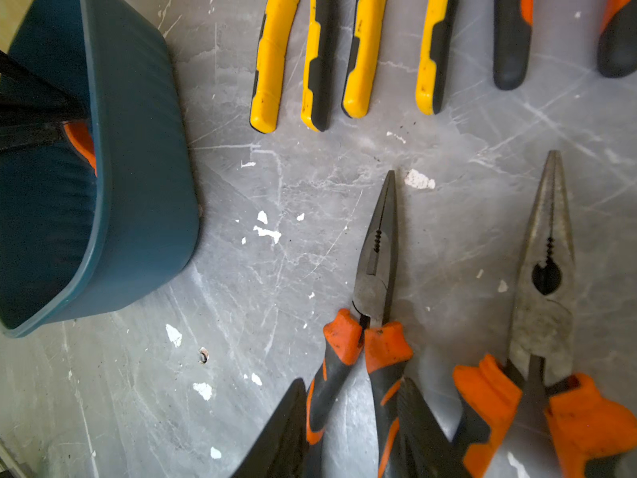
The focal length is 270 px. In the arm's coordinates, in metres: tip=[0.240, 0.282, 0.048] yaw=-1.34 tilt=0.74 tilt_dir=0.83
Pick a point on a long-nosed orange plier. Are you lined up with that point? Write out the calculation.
Long-nosed orange plier: at (377, 256)
Where the gripper would land, going straight down: (373, 372)
Offset right in the picture ≈ 0.000 m
Offset up in the picture ≈ 0.047 m
Picture right, in the arm's axes = (cos(yaw), sin(yaw)) = (cos(-1.34), sin(-1.34)) = (0.229, -0.973)
Picture up, in the arm's axes = (-sin(yaw), cos(yaw)) = (0.973, 0.229)
Move = offset right * picture right + offset up * picture up = 0.000 * (0.229, -0.973) + 0.047 * (0.973, 0.229) = (0.046, 0.011) m
Goal = tip + move = (0.240, 0.282) + (0.046, 0.011) = (0.286, 0.293) m
Length of the move = sqrt(0.046^2 + 0.011^2) = 0.047 m
Lined up (within 0.02 m)? 0.047 >= 0.02, so no
